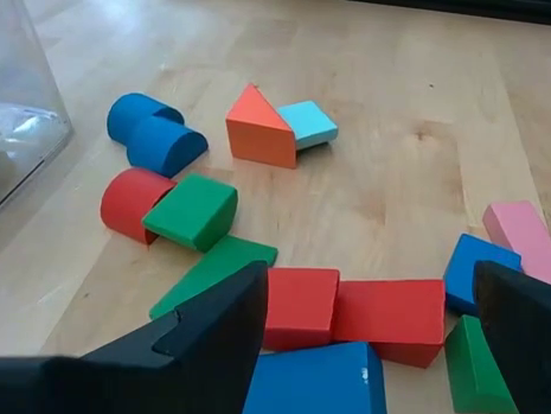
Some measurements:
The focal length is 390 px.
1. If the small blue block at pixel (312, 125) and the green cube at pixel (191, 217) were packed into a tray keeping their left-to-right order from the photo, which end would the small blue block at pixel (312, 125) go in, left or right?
right
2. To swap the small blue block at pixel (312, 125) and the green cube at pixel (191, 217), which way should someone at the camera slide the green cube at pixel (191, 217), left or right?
right
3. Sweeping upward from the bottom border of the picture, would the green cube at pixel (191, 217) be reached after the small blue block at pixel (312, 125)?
no
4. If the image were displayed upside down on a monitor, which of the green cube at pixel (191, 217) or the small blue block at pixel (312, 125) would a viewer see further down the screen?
the small blue block
